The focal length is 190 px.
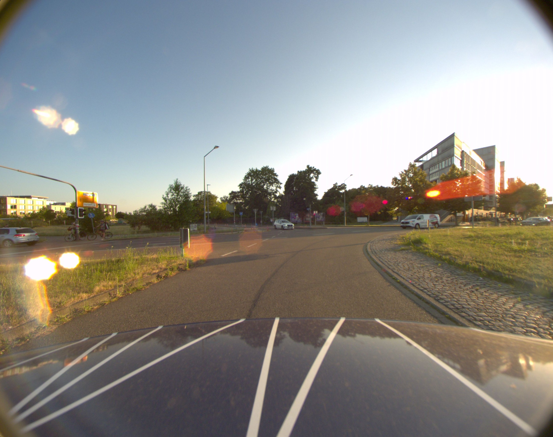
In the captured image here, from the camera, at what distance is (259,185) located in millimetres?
63180

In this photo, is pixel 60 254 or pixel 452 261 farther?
pixel 60 254

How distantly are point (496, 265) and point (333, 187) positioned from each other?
74078 mm

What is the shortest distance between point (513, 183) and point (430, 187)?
3529 centimetres

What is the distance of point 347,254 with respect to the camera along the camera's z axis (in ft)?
28.2

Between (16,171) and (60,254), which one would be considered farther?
(16,171)

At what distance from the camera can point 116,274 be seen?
5480mm

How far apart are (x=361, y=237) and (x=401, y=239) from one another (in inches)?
117

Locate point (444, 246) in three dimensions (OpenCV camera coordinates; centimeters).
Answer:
(736, 112, 855)

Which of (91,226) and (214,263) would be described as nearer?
(214,263)

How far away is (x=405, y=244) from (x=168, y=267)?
36.3ft

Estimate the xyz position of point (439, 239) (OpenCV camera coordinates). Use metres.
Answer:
(9.32, 1.07, 11.20)

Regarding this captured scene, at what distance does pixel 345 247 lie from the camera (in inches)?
410

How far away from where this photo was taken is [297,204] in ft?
169

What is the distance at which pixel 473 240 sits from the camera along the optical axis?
9887mm

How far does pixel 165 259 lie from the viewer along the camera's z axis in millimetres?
6897

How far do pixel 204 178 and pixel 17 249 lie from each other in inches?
622

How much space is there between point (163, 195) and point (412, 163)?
48.4 metres

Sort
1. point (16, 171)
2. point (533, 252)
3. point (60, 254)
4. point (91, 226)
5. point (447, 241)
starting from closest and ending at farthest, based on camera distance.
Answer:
point (533, 252)
point (447, 241)
point (60, 254)
point (16, 171)
point (91, 226)

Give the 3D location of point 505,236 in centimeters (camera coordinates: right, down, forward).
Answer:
(1262, 88, 1077)

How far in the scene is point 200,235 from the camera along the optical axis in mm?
21594

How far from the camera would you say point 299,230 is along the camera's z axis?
1072 inches

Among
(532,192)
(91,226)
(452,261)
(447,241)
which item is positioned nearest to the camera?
(452,261)
